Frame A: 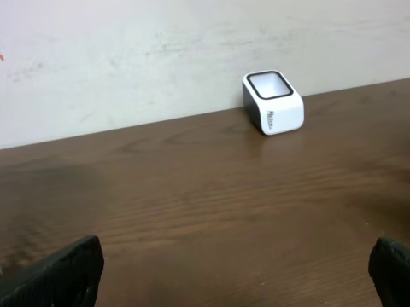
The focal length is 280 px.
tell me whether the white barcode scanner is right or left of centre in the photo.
right
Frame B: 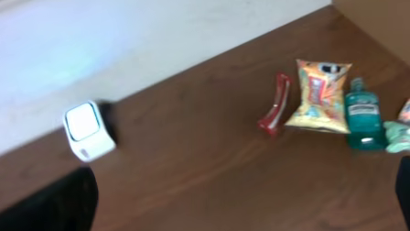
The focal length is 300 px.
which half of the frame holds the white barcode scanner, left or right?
left
